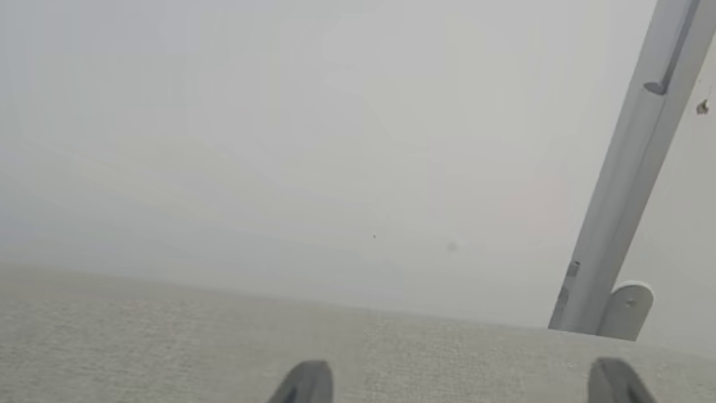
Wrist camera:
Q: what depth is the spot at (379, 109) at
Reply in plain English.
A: Estimated at 489 mm.
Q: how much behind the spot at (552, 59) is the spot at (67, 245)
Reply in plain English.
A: Looks like 95 mm.
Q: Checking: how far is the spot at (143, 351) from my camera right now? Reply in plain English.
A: 350 mm or so.
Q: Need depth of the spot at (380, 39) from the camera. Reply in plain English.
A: 463 mm, roughly.
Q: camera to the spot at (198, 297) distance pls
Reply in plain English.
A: 398 mm from the camera.
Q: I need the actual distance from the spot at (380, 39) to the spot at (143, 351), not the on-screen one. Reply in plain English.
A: About 261 mm, straight-line.
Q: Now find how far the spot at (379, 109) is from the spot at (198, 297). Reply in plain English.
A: Straight line: 193 mm.
